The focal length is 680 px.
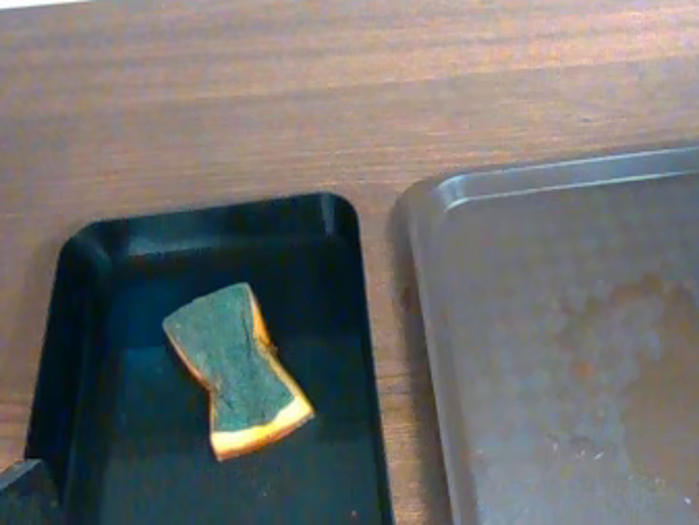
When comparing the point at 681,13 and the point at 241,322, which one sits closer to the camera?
the point at 241,322

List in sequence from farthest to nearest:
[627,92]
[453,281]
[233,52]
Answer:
[233,52] → [627,92] → [453,281]

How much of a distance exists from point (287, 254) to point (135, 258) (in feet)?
0.327

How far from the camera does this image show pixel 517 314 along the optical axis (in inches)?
16.09

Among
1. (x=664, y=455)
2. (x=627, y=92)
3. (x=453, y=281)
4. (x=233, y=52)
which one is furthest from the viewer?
(x=233, y=52)

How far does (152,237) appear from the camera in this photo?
1.470ft

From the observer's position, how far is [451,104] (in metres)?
0.514

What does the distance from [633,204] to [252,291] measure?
0.258m

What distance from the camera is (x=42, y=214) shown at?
1.635 ft

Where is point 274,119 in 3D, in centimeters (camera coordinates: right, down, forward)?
(-5.7, -11.1, 52.6)

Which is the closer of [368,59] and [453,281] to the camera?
[453,281]

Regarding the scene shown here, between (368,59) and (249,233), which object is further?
(368,59)

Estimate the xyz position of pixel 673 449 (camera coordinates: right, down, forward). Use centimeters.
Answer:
(17.6, 10.2, 35.4)

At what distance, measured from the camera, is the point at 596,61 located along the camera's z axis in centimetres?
52.3

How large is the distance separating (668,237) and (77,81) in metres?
0.478

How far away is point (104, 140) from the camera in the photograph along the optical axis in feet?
1.748

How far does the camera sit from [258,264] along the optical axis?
44.8 cm

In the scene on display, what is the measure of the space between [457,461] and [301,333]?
0.122 meters

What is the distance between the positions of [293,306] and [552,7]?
35.0 centimetres

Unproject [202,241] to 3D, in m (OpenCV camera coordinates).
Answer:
(-0.097, -0.014, 0.455)

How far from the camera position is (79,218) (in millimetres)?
492

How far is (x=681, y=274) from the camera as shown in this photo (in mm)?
410

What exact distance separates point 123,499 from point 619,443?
27.2cm
